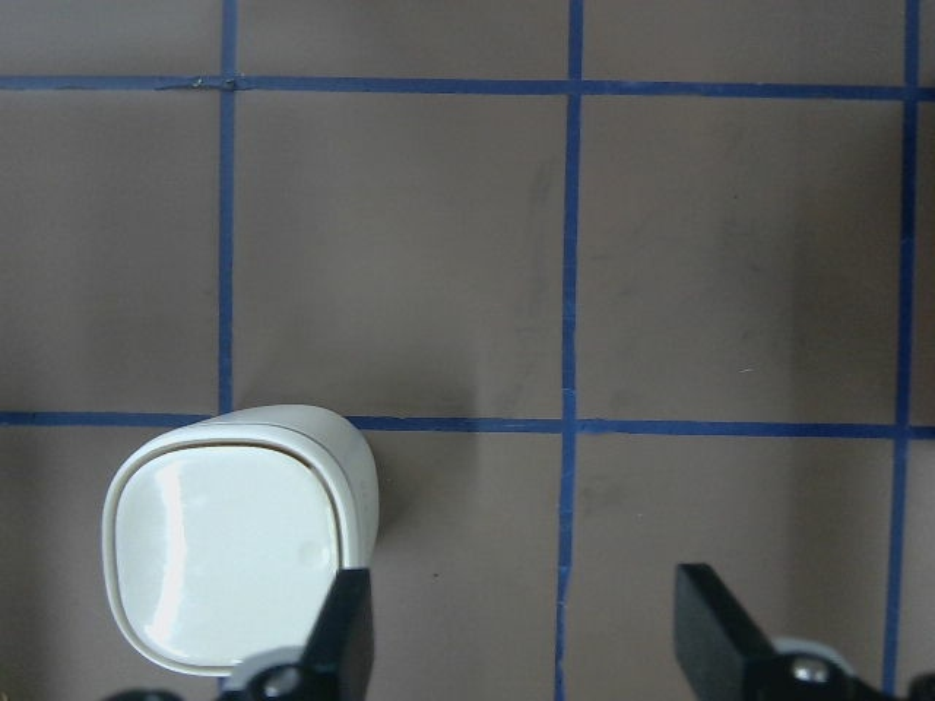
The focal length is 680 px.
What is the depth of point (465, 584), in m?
0.485
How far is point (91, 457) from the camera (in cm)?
48.1
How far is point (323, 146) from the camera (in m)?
0.469
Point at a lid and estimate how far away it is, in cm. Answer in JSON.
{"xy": [222, 558], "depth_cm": 34.9}
